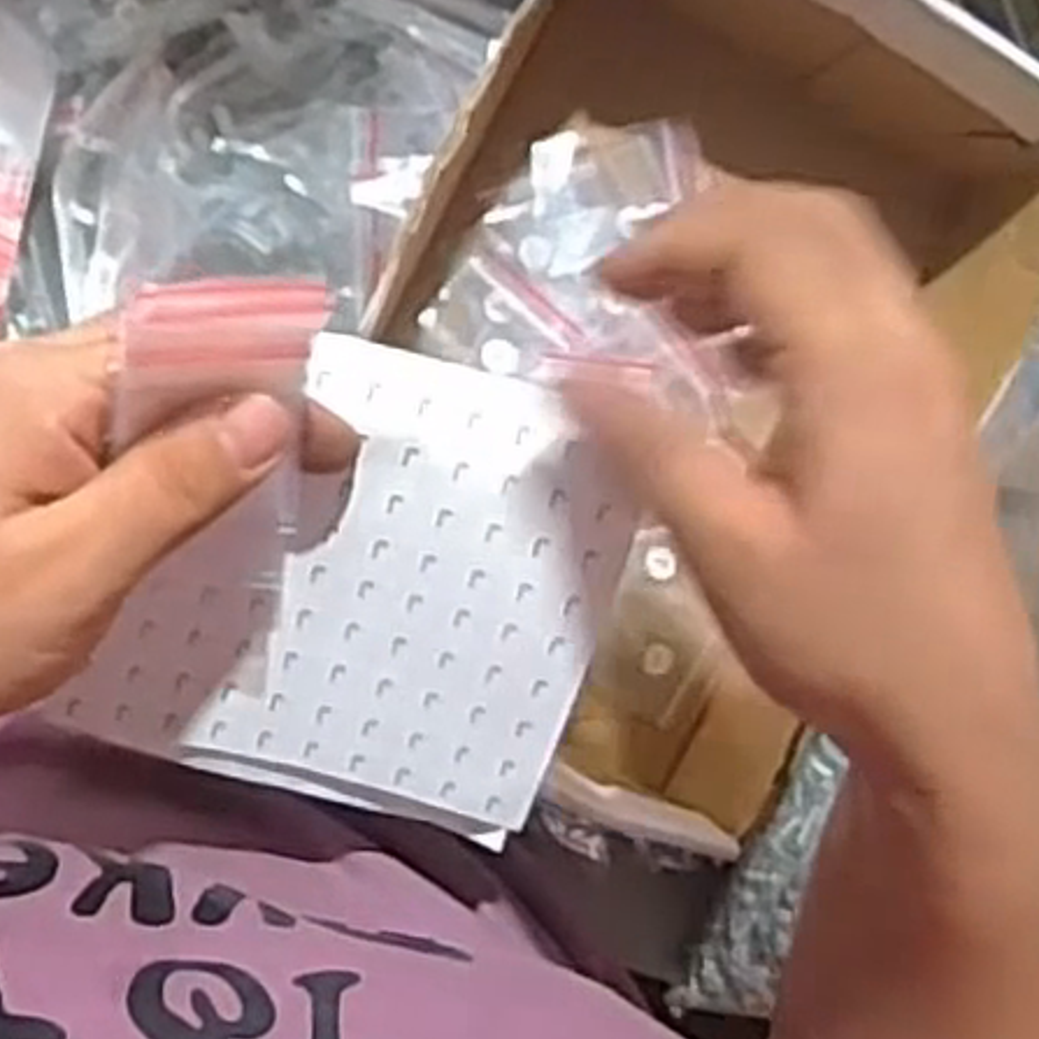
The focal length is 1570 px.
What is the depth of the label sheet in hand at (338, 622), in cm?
37.5
